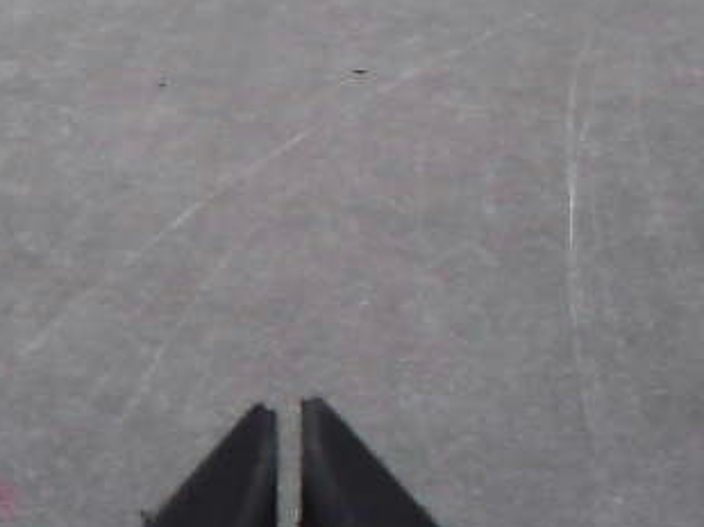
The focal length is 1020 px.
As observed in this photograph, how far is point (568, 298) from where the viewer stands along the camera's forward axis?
338mm

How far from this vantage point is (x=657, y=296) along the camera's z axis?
0.344 metres

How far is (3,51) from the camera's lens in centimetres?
42.8

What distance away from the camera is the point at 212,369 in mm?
293

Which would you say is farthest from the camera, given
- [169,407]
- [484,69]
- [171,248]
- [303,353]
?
[484,69]

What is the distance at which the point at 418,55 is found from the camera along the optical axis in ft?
1.539

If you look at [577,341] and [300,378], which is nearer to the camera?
[300,378]

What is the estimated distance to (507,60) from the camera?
47.5 cm

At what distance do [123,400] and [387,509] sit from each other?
0.193m

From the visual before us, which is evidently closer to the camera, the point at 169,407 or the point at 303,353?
the point at 169,407

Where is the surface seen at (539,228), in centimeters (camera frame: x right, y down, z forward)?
(6.6, -1.3, 36.8)

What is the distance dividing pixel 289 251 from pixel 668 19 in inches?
11.51

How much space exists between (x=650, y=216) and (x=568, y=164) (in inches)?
1.57

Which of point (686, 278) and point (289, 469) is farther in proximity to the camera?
point (686, 278)

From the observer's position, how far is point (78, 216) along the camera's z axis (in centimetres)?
34.1

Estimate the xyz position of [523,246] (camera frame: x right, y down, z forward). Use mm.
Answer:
(59, -6, 358)

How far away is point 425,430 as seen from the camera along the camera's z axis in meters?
0.285

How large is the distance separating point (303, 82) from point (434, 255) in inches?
4.91

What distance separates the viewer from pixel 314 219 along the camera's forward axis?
0.356m

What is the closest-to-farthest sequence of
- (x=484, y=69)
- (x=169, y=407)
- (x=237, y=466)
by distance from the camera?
1. (x=237, y=466)
2. (x=169, y=407)
3. (x=484, y=69)

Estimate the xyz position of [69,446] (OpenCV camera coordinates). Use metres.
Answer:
(-0.073, 0.047, 0.264)

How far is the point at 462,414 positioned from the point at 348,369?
0.113 feet

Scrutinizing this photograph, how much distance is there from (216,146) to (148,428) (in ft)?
0.474
